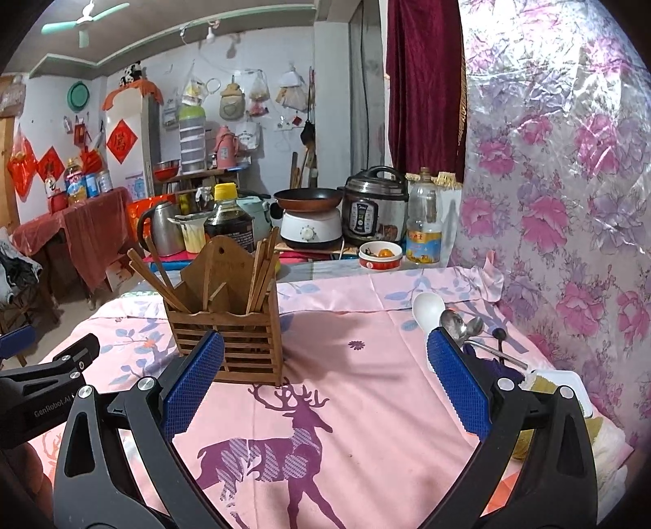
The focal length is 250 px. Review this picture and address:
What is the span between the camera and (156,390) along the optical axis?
6.0cm

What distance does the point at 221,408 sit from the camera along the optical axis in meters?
0.261

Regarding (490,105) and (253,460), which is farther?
(490,105)

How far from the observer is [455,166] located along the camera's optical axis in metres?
0.557

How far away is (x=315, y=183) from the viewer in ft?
7.309

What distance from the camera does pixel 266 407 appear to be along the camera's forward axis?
0.270 m

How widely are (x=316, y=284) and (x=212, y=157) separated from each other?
192.0cm

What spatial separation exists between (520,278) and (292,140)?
7.317ft

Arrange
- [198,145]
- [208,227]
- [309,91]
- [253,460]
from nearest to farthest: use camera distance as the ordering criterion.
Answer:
[253,460] → [208,227] → [198,145] → [309,91]

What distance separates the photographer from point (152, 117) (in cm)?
171.6

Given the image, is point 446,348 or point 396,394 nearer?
point 446,348

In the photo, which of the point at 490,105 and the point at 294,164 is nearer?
the point at 490,105

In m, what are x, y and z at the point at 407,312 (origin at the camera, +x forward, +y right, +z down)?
(0.472, 0.161, 0.105)

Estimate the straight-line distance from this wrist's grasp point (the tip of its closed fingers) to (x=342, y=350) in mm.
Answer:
268

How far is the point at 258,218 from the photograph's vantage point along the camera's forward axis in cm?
86.7

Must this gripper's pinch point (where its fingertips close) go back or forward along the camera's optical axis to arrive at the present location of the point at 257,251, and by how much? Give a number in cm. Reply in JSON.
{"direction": "forward", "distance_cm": 11.2}

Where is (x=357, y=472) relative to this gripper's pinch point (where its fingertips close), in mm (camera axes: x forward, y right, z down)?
(51, 29, 174)

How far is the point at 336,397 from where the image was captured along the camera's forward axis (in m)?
0.284

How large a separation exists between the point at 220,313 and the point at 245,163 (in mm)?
2065

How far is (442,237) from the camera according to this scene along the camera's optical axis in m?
0.694

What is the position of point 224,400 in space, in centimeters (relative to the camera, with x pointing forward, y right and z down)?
(27.6, -13.6, 18.8)

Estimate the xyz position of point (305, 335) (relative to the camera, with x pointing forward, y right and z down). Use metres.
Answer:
(0.413, -0.036, 0.128)

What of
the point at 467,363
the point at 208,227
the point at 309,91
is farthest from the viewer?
the point at 309,91

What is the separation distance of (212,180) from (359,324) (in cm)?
191.0

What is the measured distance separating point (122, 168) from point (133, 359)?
2378mm

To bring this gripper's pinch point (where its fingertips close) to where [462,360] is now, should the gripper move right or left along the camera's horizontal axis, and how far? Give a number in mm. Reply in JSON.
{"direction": "right", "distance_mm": 50}

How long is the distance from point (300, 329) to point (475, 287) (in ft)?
1.413
